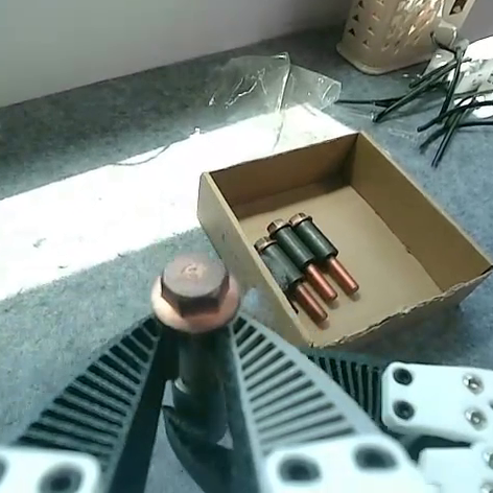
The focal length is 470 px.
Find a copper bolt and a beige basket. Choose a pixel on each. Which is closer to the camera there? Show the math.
Copper bolt: at (338, 273), depth ≈ 34.9 cm
Beige basket: at (390, 25), depth ≈ 50.3 cm
Comparison: 34.9 < 50.3
Closer to the camera: copper bolt
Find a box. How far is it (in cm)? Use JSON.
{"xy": [413, 260], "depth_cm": 37.6}
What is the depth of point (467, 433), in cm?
12.8
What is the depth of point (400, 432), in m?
0.135
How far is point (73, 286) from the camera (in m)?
0.335
